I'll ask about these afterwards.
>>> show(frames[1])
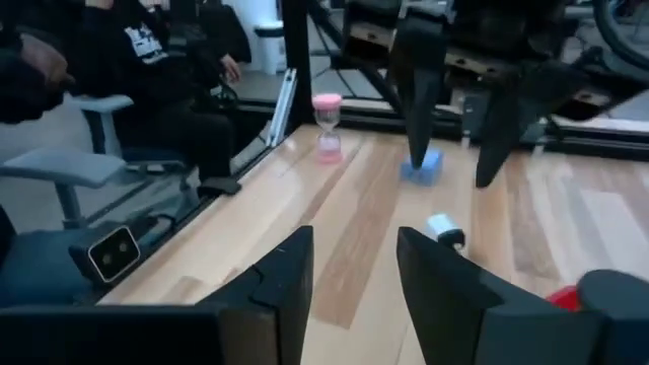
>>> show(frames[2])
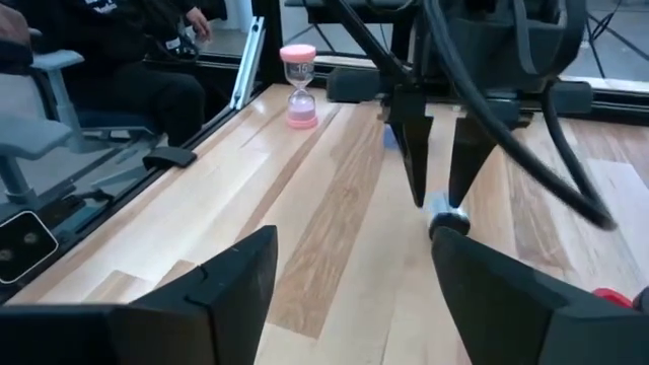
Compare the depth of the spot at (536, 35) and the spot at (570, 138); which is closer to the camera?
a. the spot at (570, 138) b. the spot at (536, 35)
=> b. the spot at (536, 35)
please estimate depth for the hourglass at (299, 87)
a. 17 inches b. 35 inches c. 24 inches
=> a. 17 inches
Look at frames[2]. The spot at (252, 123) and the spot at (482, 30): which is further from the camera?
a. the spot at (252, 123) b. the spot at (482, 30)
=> a. the spot at (252, 123)
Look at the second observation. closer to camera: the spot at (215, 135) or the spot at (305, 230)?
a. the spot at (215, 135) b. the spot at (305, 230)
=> b. the spot at (305, 230)
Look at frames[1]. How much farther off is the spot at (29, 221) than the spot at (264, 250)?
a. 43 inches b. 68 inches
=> a. 43 inches
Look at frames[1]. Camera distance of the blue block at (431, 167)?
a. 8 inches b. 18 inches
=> b. 18 inches
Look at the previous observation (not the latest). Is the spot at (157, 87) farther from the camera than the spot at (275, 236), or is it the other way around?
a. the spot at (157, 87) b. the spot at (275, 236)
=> a. the spot at (157, 87)
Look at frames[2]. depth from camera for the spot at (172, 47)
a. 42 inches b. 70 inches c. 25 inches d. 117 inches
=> c. 25 inches
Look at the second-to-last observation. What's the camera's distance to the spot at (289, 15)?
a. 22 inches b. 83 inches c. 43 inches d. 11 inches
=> a. 22 inches
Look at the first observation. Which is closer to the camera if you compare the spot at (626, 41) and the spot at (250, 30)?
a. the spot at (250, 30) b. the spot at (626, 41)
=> b. the spot at (626, 41)
